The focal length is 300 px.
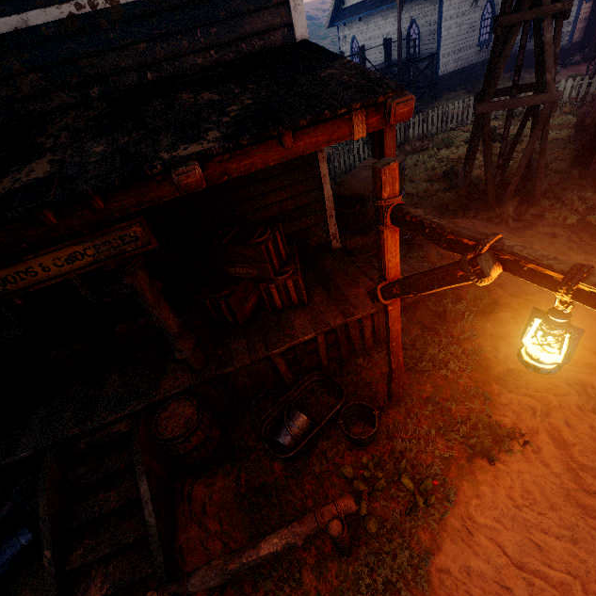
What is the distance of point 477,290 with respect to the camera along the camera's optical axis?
18.0 feet

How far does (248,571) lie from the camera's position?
331 cm

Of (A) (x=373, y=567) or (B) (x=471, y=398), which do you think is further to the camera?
(B) (x=471, y=398)

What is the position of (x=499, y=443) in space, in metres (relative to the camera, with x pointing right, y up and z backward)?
(2.45, -1.77, -3.65)

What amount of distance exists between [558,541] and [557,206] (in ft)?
23.2

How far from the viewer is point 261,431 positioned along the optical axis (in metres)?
4.20

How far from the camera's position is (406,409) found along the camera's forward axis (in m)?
4.25

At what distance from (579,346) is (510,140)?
980 cm

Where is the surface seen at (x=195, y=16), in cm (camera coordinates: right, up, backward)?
(-122, 336, -360)

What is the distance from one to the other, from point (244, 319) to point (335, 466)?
2.48 meters

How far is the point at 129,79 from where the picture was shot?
147 inches

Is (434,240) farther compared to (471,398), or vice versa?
(471,398)

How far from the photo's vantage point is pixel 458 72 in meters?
19.5

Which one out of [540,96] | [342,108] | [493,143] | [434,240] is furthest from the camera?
[493,143]

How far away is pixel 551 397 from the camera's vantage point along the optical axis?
13.0 ft

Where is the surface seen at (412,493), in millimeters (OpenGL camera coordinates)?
(1321, -2250, -3456)

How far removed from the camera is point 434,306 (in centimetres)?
536

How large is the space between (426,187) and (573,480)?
330 inches

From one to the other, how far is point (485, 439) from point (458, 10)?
23935mm

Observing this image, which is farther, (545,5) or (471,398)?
(545,5)

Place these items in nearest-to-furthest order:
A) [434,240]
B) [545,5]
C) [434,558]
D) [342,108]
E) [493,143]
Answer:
[434,240] < [342,108] < [434,558] < [545,5] < [493,143]

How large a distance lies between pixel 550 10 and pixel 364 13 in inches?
825

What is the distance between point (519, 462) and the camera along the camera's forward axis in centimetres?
352
